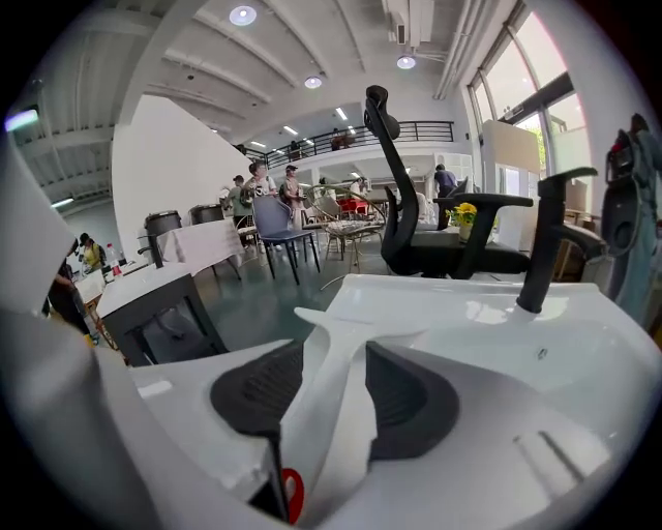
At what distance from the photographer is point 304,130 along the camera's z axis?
526.9cm

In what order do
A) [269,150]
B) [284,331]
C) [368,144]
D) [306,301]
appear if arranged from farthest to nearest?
[269,150], [368,144], [306,301], [284,331]

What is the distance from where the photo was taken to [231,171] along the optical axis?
10.624ft

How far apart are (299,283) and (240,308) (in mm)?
554

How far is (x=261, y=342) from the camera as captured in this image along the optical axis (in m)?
0.752

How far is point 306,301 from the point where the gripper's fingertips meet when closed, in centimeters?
104.7

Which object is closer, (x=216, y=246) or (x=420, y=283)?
(x=420, y=283)

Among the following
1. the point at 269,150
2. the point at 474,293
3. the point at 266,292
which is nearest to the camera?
the point at 474,293

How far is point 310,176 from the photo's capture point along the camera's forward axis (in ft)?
18.906

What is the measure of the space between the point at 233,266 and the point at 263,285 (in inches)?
17.41

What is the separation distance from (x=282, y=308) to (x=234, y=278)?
3.307ft

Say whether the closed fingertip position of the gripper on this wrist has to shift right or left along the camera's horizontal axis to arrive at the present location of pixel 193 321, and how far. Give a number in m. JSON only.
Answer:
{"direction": "left", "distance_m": 0.620}

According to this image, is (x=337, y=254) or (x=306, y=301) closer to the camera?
(x=306, y=301)

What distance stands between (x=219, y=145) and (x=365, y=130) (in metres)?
4.851

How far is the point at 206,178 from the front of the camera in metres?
2.603

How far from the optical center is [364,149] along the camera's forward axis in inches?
187.85

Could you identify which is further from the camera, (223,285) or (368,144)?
(368,144)

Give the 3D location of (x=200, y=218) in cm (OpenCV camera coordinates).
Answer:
(-236.4, -79.9, 223.7)

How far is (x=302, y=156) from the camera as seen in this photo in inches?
223.76

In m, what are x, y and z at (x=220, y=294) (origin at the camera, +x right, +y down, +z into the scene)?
(-1.072, 0.296, 1.297)

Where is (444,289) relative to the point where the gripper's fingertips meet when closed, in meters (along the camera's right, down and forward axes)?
(0.189, -0.011, 0.115)

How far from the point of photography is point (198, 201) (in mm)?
2490

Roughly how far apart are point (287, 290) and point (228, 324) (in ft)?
1.773

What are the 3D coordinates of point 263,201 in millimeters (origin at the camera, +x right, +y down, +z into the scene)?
(-680, -611, 1396)

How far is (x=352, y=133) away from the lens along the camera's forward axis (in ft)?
16.068

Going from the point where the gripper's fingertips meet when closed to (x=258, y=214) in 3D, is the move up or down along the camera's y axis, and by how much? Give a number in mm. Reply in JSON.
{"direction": "up", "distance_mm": 511}

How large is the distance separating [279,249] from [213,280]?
1.284 meters
